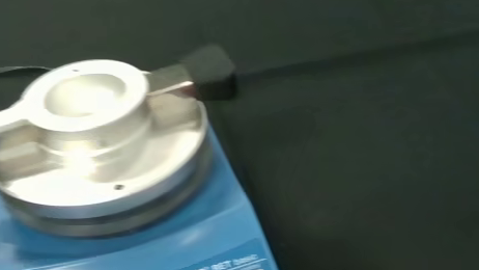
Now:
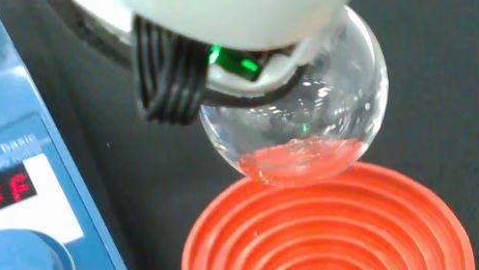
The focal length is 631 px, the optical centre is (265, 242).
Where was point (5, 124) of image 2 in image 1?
[236, 244]
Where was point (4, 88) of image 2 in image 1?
[237, 219]
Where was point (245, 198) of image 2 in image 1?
out of view
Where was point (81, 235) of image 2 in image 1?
out of view
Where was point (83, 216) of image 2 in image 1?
out of view
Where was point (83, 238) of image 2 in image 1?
out of view
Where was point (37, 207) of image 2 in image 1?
out of view
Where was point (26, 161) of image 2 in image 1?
out of view
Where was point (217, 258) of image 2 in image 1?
out of view
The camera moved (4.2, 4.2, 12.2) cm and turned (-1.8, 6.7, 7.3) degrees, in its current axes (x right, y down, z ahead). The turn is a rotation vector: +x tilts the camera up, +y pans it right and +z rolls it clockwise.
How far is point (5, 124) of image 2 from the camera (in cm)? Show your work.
Same point in image 1: (236, 244)
Lens distortion: small
With the camera's turn undone = (236, 244) rotated by (1.8, -6.7, -7.3) degrees = (161, 233)
Parallax in x = 161 - 5 = 156 px
Pixels from centre = 161 - 265 = -104 px
Depth = (focal length × move right - pixels from centre × move ahead) / parallax = (631 × 4.2 - (-104) × 12.2) / 156 = (2650.2 - (-1268.8)) / 156 = 3919 / 156 = 25.1 cm
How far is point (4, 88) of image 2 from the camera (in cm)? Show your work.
Same point in image 1: (237, 219)
Lens distortion: small
With the camera's turn undone = (237, 219) rotated by (1.8, -6.7, -7.3) degrees = (158, 207)
Parallax in x = 158 - 4 = 154 px
Pixels from centre = 158 - 265 = -107 px
Depth = (focal length × move right - pixels from centre × move ahead) / parallax = (631 × 4.2 - (-107) × 12.2) / 154 = (2650.2 - (-1305.4)) / 154 = 3955.6 / 154 = 25.7 cm
